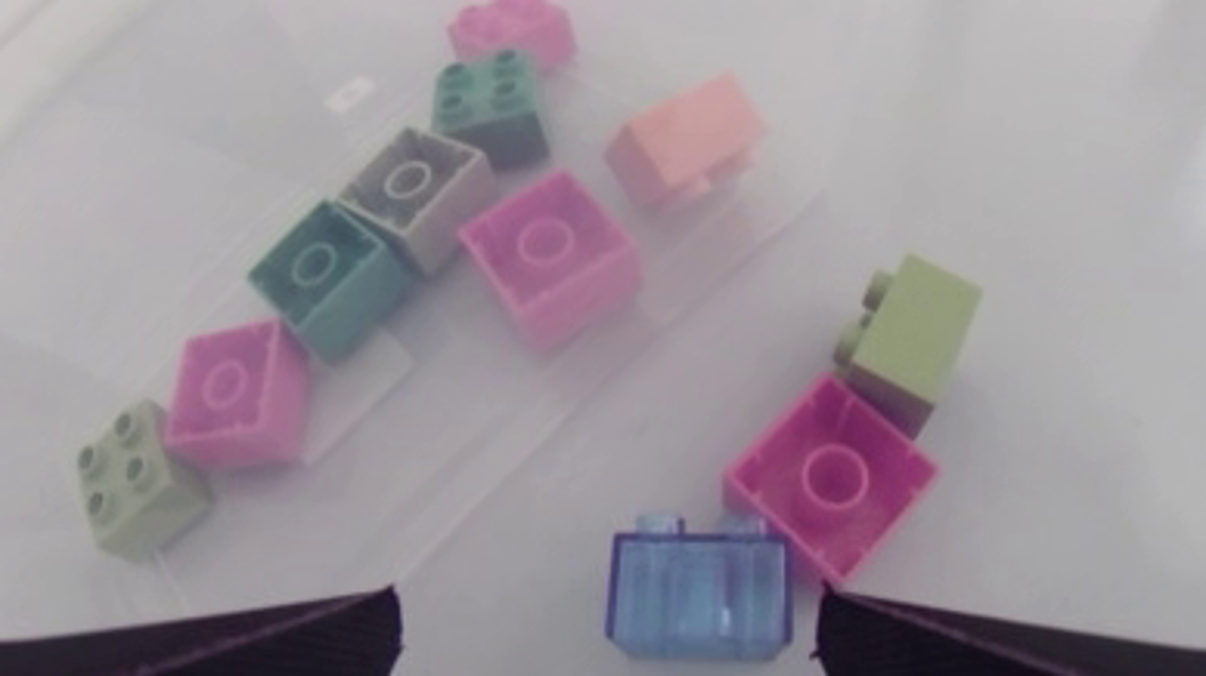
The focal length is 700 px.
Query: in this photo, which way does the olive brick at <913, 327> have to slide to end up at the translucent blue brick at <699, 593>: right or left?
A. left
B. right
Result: A.
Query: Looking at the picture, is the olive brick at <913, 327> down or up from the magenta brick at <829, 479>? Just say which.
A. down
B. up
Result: B.
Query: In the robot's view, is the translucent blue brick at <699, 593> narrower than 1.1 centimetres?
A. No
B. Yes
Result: A.
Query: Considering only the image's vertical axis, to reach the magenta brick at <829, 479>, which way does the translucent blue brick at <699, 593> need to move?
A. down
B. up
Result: B.
